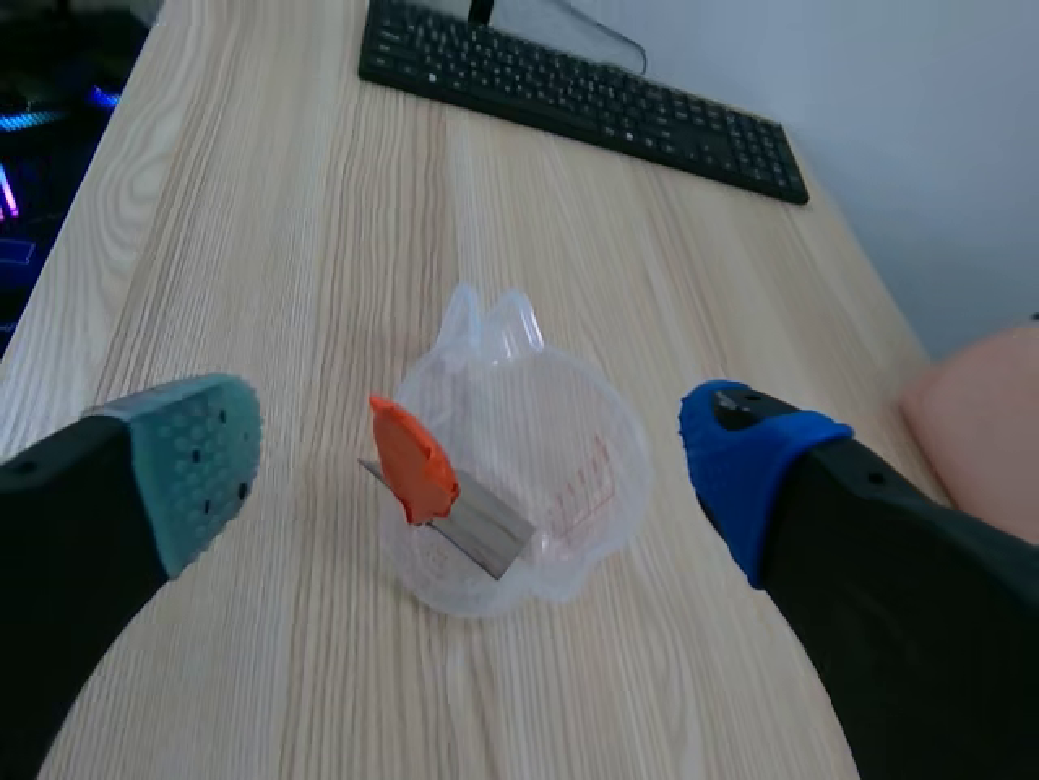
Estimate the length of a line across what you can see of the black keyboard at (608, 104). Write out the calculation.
True span ≈ 40.9 cm
Endpoints: (364, 34), (795, 158)
Apparent span = √((795 − 364)² + (158 − 34)²) = 448 px
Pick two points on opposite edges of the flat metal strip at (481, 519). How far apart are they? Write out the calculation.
True span ≈ 2.9 cm
Endpoints: (459, 548), (498, 499)
Apparent span = √((498 − 459)² + (548 − 499)²) = 63 px
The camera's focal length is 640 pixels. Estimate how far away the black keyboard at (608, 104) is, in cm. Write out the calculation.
Depth = focal length × true span / apparent span = 640 × 40.9 / 448 = 58.4 cm
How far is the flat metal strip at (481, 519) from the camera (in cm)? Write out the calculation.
Depth = focal length × true span / apparent span = 640 × 2.9 / 63 = 29.5 cm
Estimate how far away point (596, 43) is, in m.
0.76
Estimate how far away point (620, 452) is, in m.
0.24
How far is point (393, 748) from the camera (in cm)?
22.6
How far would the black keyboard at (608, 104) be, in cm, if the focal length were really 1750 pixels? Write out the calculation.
Depth = focal length × true span / apparent span = 1750 × 40.9 / 448 = 159.8 cm
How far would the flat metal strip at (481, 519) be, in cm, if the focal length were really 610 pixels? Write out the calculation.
Depth = focal length × true span / apparent span = 610 × 2.9 / 63 = 28.1 cm
